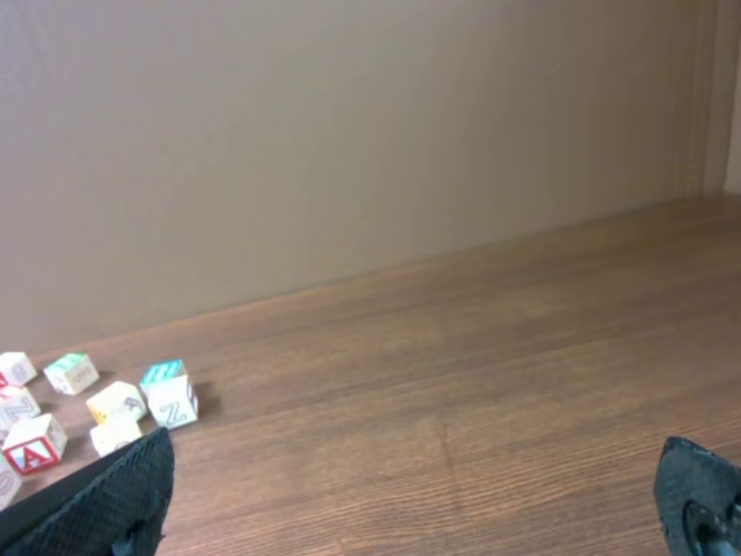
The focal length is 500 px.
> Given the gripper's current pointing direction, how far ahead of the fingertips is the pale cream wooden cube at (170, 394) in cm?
26.5 cm forward.
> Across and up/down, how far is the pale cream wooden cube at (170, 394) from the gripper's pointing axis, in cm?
It's 20.6 cm left and 19.2 cm down in the gripper's frame.
